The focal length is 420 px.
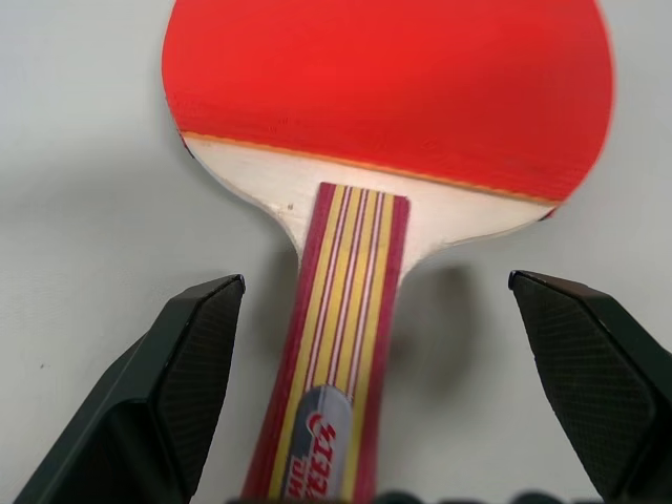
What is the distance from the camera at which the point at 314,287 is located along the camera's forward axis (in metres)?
0.102

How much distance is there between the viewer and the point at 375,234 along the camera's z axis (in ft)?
0.362

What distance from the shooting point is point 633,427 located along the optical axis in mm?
62

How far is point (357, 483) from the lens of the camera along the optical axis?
8.2 centimetres

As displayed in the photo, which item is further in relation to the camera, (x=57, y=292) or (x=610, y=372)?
(x=57, y=292)

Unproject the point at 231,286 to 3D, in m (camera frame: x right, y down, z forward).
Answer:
(-0.022, 0.008, 0.091)

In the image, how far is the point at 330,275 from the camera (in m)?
0.104

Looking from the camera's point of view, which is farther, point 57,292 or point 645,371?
point 57,292

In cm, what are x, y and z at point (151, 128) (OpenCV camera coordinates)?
(-6.2, -4.3, 14.3)

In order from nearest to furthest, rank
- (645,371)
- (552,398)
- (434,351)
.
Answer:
(645,371) < (552,398) < (434,351)

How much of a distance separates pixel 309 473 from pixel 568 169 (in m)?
0.112

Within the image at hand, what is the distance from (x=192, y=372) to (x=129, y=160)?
9.7cm

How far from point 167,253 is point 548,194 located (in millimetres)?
116

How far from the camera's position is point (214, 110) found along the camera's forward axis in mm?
127

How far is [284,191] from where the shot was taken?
0.387 ft

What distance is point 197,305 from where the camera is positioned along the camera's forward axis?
76mm

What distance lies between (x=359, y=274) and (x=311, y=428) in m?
0.039

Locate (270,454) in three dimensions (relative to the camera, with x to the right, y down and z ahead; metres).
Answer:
(-0.012, 0.040, 0.082)

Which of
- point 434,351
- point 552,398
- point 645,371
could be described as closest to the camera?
point 645,371

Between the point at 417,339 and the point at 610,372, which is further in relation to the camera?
the point at 417,339

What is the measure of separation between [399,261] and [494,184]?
1.59 inches

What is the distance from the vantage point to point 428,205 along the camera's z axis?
0.387ft

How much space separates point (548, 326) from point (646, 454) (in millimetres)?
30
